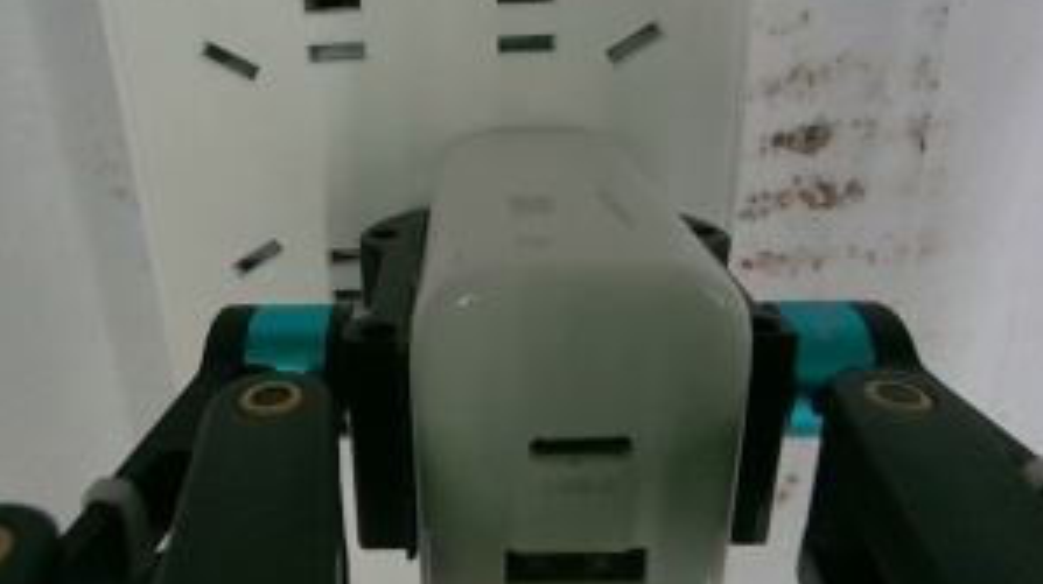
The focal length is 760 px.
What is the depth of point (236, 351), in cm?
8.3
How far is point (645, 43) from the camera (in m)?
0.102
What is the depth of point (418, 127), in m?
0.105
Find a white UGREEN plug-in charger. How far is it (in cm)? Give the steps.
Location: (579, 323)
Edge pixels: (414, 391), (743, 391)
Span in pixels = 743 − 414 = 329 px
Actual span ≈ 2.8 cm
Depth = focal length × actual span ÷ span in pixels = 760 × 2.8 ÷ 329 = 6.5 cm
